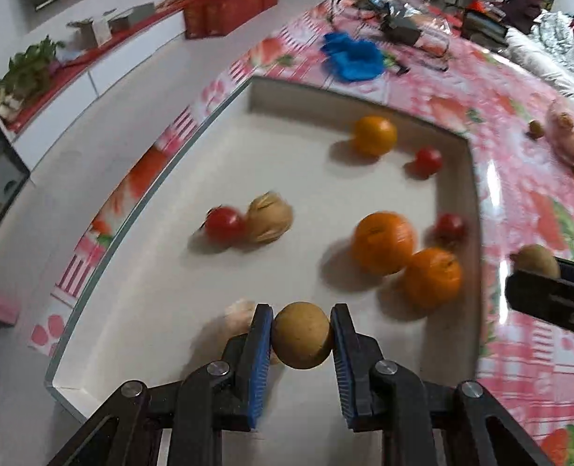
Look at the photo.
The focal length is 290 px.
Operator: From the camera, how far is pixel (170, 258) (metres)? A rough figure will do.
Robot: 0.18 m
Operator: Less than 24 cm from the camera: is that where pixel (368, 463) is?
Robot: yep
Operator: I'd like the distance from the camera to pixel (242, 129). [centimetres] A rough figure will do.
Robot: 25 cm
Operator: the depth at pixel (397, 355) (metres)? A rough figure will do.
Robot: 0.15 m
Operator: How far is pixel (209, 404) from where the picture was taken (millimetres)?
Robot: 63 mm
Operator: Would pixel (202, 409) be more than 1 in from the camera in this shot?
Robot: yep
